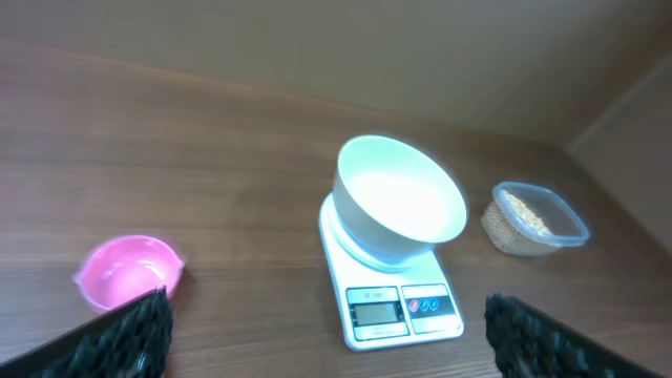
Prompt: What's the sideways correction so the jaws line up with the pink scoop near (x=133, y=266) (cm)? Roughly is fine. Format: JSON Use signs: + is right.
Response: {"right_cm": -19}

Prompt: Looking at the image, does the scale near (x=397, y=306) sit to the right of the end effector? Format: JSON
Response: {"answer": true}

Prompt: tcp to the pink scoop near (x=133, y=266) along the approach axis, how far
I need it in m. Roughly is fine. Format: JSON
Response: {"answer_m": 0.18}

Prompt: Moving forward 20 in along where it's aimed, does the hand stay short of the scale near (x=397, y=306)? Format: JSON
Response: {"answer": false}

